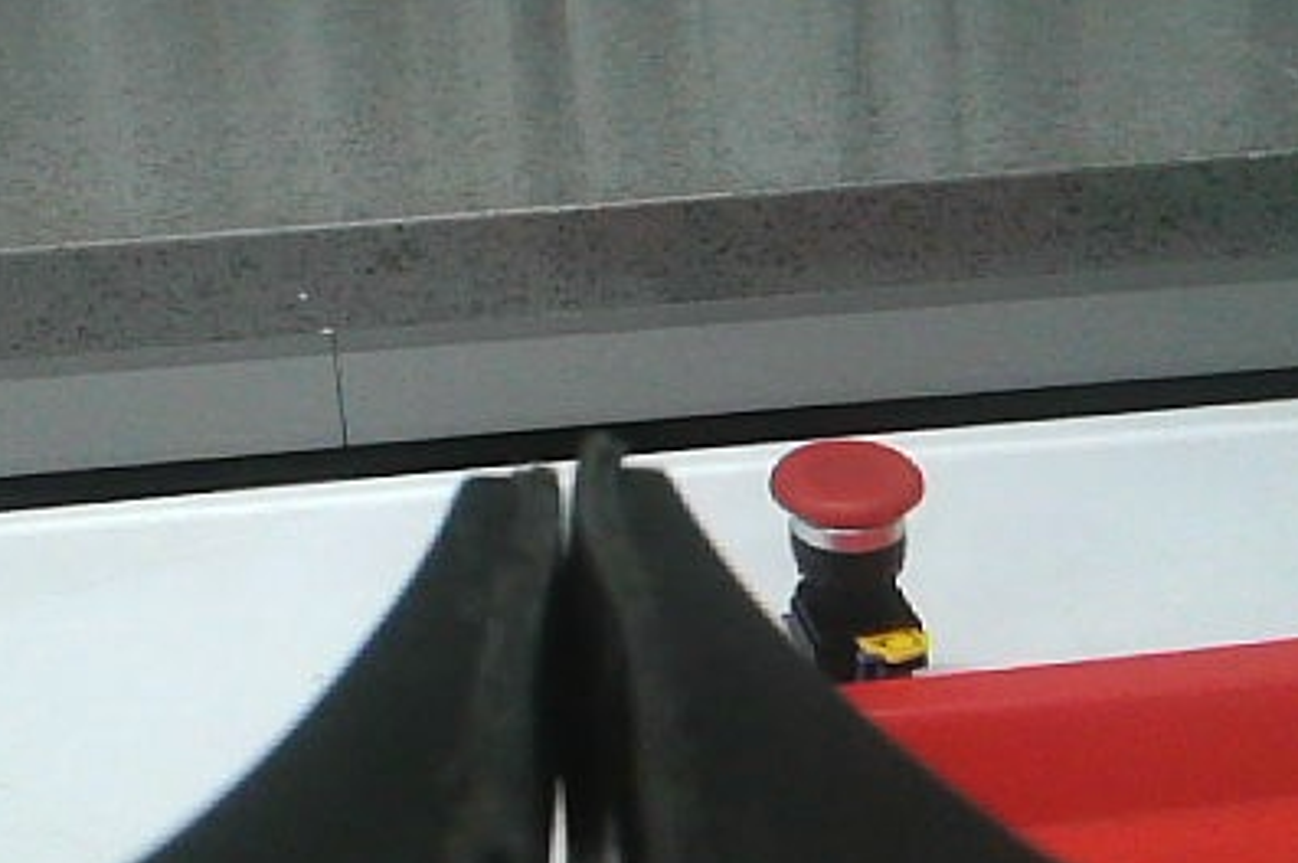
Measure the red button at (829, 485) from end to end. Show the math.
True size ≈ 3.7 cm
Edges: (773, 485), (923, 485)
Apparent size = 923 − 773 = 150 px
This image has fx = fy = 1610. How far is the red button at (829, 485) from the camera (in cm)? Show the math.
Distance = focal length × true size ÷ apparent size = 1610 × 3.7 ÷ 150 = 39.7 cm
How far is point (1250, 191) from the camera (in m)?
0.549
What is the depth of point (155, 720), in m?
0.447
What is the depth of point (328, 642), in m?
0.478
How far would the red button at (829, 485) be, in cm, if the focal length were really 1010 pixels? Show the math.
Distance = focal length × true size ÷ apparent size = 1010 × 3.7 ÷ 150 = 24.9 cm
